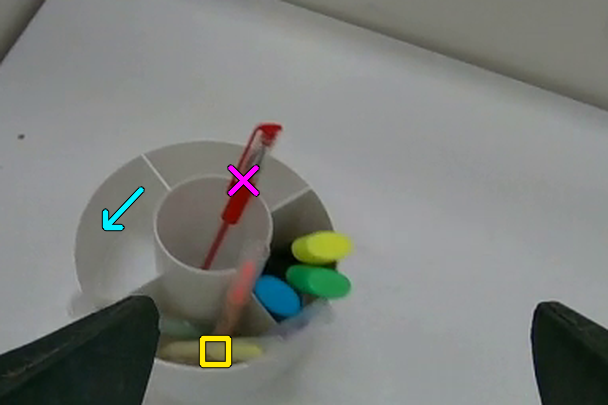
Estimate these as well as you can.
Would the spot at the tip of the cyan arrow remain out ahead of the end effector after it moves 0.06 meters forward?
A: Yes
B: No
A: Yes
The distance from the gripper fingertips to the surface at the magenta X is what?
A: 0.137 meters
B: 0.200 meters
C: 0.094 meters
B: 0.200 meters
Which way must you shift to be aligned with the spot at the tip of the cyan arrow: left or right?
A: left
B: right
A: left
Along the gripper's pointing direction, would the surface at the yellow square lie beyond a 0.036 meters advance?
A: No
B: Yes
B: Yes
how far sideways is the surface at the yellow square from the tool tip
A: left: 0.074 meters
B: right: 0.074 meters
A: left: 0.074 meters
